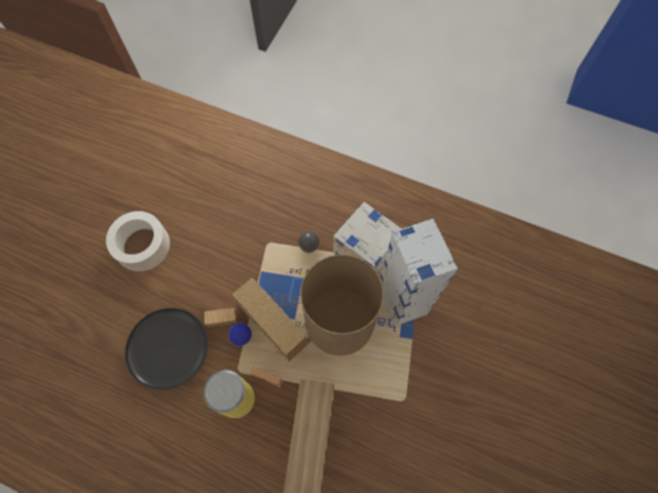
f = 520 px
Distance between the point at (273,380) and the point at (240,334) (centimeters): 10.3
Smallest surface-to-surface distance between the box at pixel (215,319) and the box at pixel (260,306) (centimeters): 1.0
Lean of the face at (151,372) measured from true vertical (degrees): 89
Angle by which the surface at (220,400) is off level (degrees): 0
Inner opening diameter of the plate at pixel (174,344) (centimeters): 14.9
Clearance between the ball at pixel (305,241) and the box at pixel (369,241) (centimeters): 3.0
